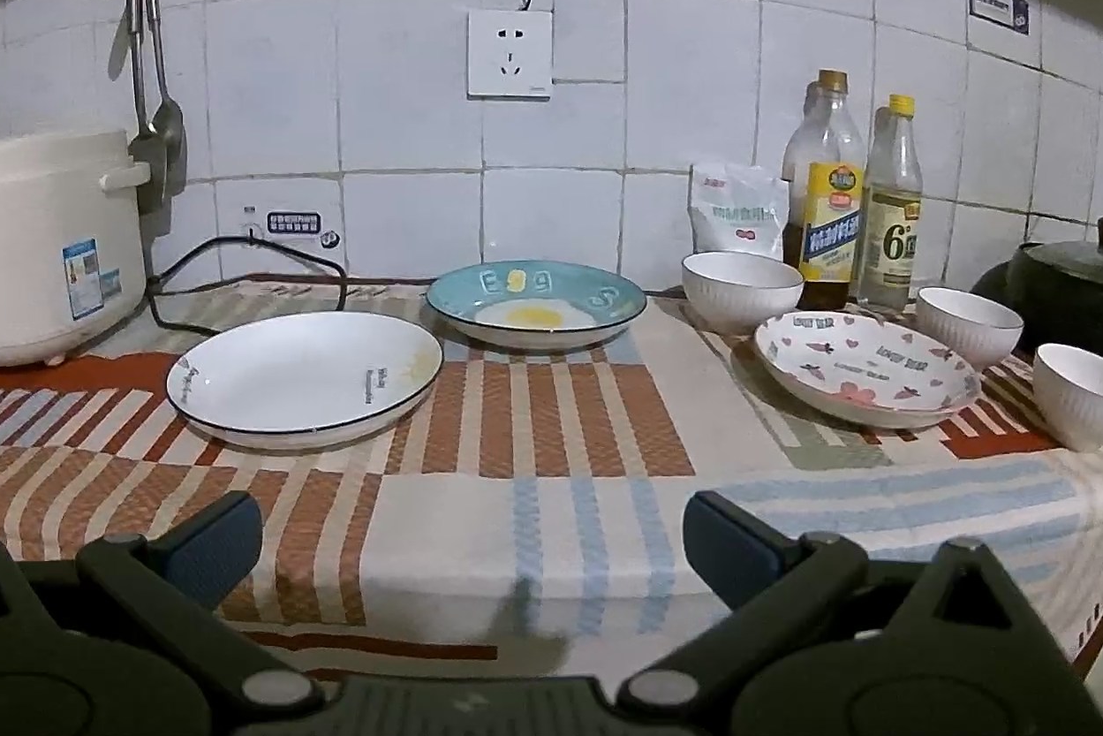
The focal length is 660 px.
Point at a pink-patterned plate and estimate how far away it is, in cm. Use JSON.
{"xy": [865, 372], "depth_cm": 48.8}
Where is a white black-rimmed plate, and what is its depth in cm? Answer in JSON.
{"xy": [305, 376], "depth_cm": 50.7}
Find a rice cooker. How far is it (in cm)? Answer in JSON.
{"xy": [26, 243], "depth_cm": 46.8}
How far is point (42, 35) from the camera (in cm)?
63.2
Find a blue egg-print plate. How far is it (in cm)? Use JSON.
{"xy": [537, 304], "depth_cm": 64.9}
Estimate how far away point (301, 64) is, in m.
0.650
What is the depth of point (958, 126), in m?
0.620
